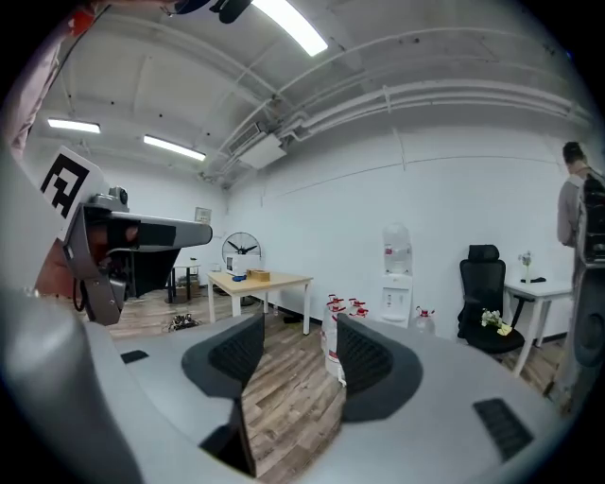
**Which is nearer in depth, the surface at (269, 236) or the surface at (369, 308)?**
Pretty sure it's the surface at (369, 308).

**Could you estimate how much farther the surface at (286, 243) is from the camera than the surface at (319, 239) (feet)?**
Depth difference is 1.2 ft.

**How much depth separates the surface at (351, 193) from the surface at (192, 291) (feet)?**
About 3.1 ft.

**Where along the depth axis is the surface at (174, 222), counting from the camera (feet)?**
About 0.3 ft from the camera.

